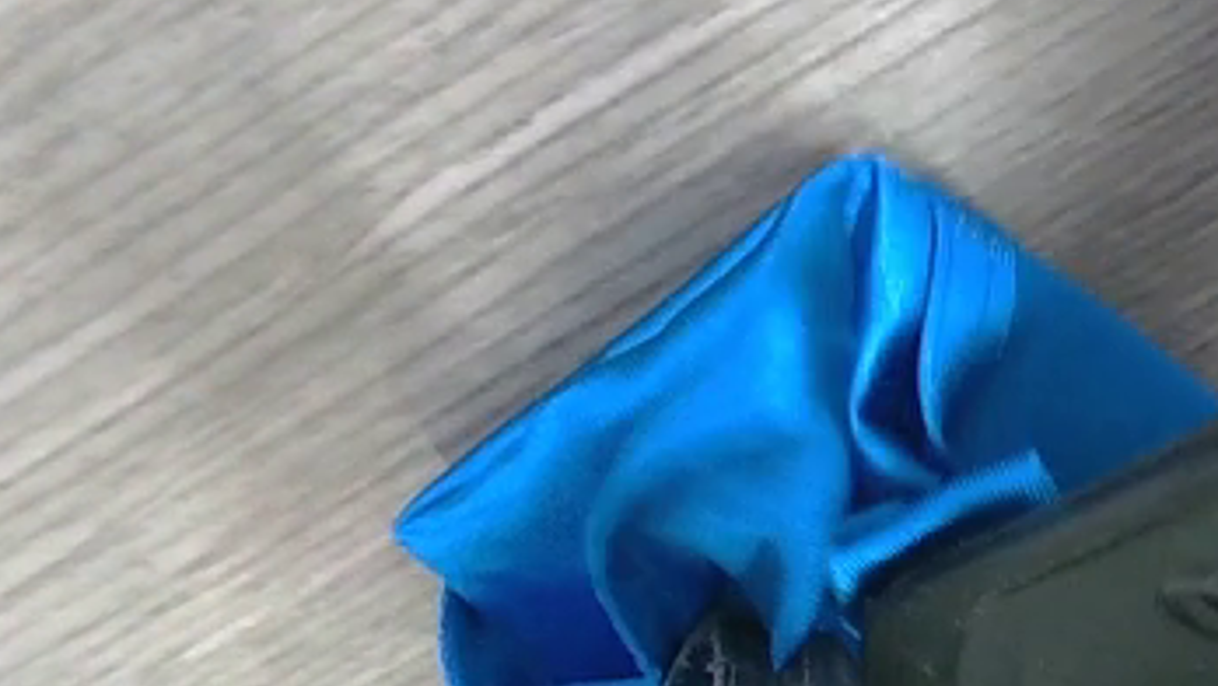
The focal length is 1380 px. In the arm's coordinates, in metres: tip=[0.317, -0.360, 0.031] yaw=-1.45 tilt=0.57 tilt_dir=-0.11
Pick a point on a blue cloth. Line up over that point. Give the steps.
Blue cloth: at (876, 379)
Where the gripper would land: (756, 596)
Offset right in the picture ≈ 0.011 m
Offset up in the picture ≈ 0.031 m
Picture right, in the arm's axes = (cos(yaw), sin(yaw)) = (cos(-1.45), sin(-1.45)) = (0.121, -0.993)
Picture up, in the arm's axes = (-sin(yaw), cos(yaw)) = (0.993, 0.121)
Move = offset right × picture right + offset up × picture up = 0.011 × (0.121, -0.993) + 0.031 × (0.993, 0.121) = (0.032, -0.007) m
New position = tip + move = (0.317, -0.360) + (0.032, -0.007) = (0.349, -0.367) m
Length of the move = √(0.032² + (-0.007)²) = 0.033 m
Lined up to begin with (within 0.02 m)? 0.033 ≥ 0.02, so no
